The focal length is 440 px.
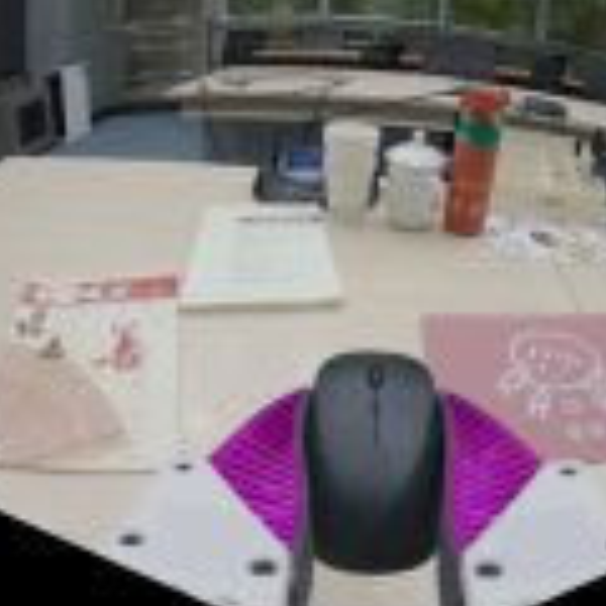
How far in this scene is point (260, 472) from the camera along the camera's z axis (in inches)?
4.13

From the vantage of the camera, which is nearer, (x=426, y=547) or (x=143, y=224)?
(x=426, y=547)

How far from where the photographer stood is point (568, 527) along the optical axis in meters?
0.07

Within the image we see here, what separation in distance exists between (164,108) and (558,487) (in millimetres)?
5731

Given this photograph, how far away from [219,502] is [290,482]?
18 millimetres

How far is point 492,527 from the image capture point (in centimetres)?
7.9

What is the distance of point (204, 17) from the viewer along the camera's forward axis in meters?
4.41

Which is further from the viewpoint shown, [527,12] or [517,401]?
[527,12]

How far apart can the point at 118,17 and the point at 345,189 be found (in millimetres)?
5634

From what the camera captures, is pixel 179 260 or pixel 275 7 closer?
pixel 179 260

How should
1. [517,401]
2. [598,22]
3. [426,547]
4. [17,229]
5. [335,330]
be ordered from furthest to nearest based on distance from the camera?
[598,22]
[17,229]
[335,330]
[517,401]
[426,547]

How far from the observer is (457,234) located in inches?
24.59

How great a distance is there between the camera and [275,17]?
14.464ft

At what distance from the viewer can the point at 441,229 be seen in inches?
25.29

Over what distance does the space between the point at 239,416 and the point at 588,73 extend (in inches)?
143.68

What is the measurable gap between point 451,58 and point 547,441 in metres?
2.92

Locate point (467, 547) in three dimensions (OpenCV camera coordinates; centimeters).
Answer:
(3.0, 5.1, 7.4)

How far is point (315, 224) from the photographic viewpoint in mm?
632

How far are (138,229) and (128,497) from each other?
1.474 feet

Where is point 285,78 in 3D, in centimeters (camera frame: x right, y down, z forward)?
(-11.7, -109.5, 198.7)

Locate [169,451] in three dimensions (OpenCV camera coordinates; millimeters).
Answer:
(-110, 121, 330)

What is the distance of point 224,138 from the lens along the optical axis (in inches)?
78.96

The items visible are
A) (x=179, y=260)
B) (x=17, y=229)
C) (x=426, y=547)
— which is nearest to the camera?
(x=426, y=547)
